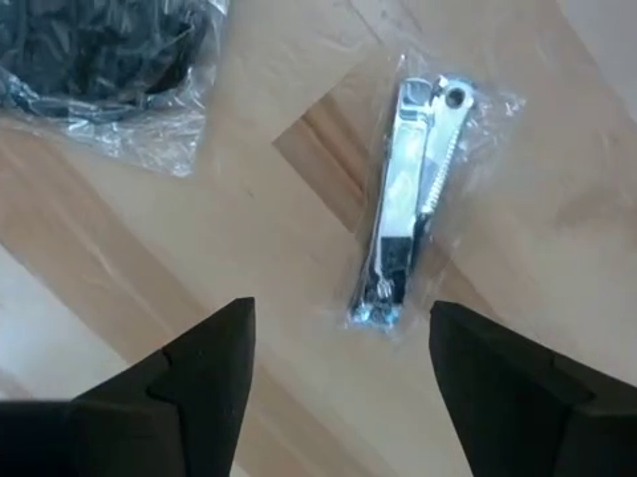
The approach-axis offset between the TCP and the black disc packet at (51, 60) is 0.034 metres.
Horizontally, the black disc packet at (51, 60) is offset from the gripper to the left.
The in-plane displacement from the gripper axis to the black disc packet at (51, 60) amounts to 0.081 metres left and 0.061 metres up.
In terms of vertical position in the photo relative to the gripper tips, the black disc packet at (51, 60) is further up.
